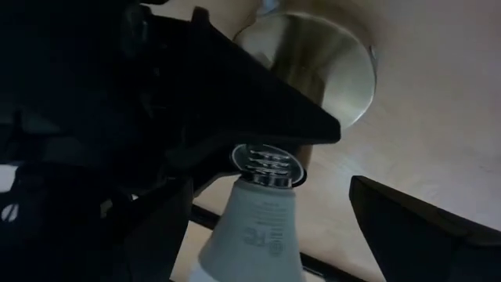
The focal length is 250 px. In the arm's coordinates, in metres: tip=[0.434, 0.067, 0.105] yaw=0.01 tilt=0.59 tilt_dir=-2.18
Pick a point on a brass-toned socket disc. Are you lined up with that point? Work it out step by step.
Brass-toned socket disc: at (329, 54)
Going straight down, the gripper lands at: (286, 159)
Offset right in the image ≈ 0.004 m
Offset up in the image ≈ 0.018 m
Image right, in the arm's axes = (cos(yaw), sin(yaw)) = (cos(0.01), sin(0.01)) = (1.000, 0.010)
Image up, in the arm's axes = (-sin(yaw), cos(yaw)) = (-0.010, 1.000)
Move = offset right × image right + offset up × image up = 0.004 × (1.000, 0.010) + 0.018 × (-0.010, 1.000) = (0.004, 0.018) m
Goal = tip + move = (0.434, 0.067) + (0.004, 0.018) = (0.438, 0.085) m
Distance to move = √(0.004² + 0.018²) = 0.018 m
Lined up (within 0.02 m)? 0.018 < 0.02, so yes
